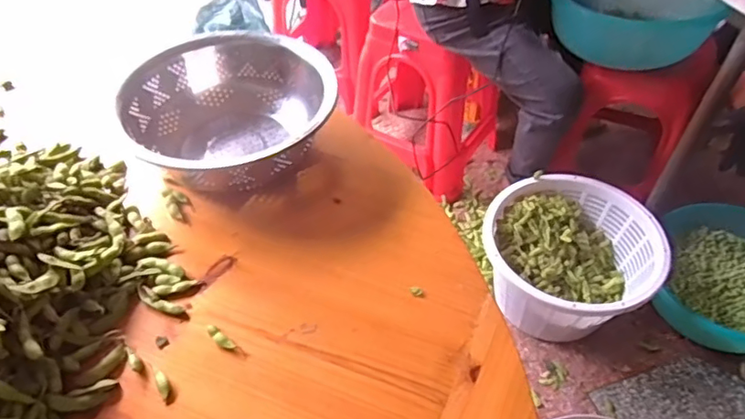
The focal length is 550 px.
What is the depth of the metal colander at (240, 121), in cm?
62.6
